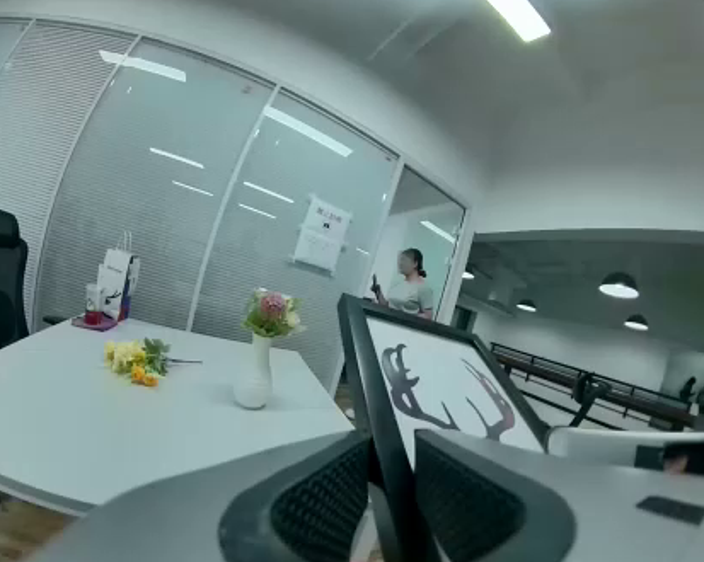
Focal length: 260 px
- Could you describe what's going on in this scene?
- This looks like a bright office where a gripper is holding a black-framed picture of antlers. Nearby is a white table with flowers and a few other items on it, and a person is standing in the background.
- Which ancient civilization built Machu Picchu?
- The Inca
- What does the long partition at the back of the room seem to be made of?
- It seems to be made of glass panels set in pale frames.
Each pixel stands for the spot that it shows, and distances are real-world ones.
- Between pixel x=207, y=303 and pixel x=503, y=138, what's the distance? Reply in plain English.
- The real-world distance between pixel x=207, y=303 and pixel x=503, y=138 is approximately 3.45 m.
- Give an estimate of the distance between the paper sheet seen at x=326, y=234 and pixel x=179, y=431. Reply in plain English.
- Measured in 3D, the distance from the paper sheet seen at x=326, y=234 to pixel x=179, y=431 is 1.61 m.
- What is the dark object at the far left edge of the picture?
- A black office chair
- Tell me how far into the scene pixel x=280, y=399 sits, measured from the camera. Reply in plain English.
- The estimated depth of pixel x=280, y=399 from the camera is 0.75 m.
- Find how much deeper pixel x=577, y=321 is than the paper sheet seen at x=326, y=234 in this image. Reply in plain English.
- Pixel x=577, y=321 is more remote from the camera than the paper sheet seen at x=326, y=234 by 2.33 m.
